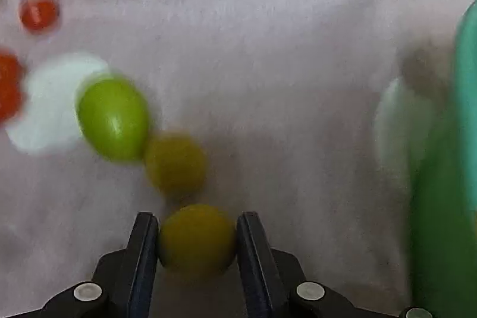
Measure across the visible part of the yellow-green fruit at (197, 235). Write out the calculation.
Actual size: about 2.3 cm
Endpoints: (197, 204), (197, 278)
Size in the image = 278 - 204 = 74 px
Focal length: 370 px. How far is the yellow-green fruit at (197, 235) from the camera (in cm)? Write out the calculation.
Distance = focal length * actual size / size in the image = 370 * 2.3 / 74 = 11.5 cm
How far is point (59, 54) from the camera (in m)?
0.225
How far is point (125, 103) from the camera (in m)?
0.155
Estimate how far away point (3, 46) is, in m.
0.239
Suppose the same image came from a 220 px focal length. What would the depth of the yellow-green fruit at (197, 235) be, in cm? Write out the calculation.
Distance = focal length * actual size / size in the image = 220 * 2.3 / 74 = 6.8 cm
